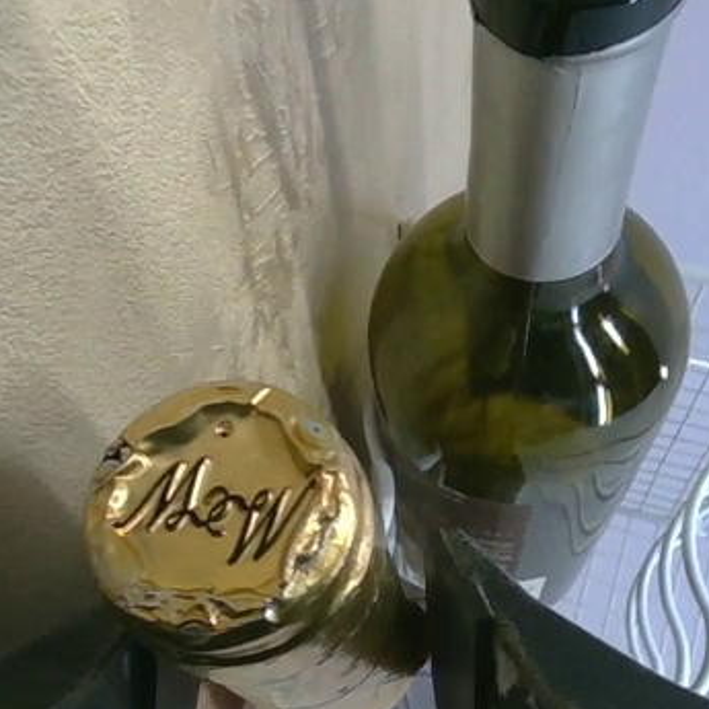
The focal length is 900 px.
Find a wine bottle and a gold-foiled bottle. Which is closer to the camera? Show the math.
Wine bottle: at (529, 309), depth ≈ 17.1 cm
Gold-foiled bottle: at (233, 525), depth ≈ 8.5 cm
Comparison: 8.5 < 17.1
Closer: gold-foiled bottle
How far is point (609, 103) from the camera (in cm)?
12.4
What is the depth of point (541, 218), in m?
0.147
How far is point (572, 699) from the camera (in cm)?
7.7
